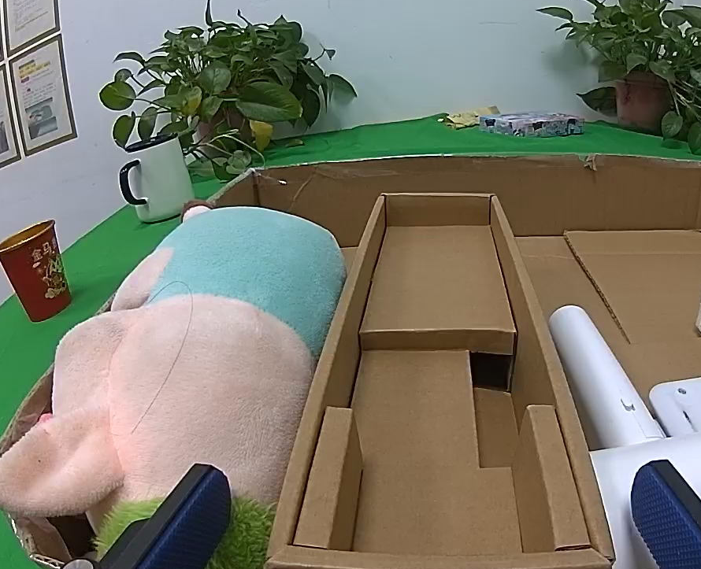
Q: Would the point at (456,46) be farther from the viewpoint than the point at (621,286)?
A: Yes
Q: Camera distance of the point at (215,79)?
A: 741mm
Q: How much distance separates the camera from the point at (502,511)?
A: 111mm
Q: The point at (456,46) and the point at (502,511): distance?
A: 1054mm
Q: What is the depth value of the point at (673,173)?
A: 306mm
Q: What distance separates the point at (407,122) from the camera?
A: 1018mm
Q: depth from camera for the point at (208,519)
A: 93mm
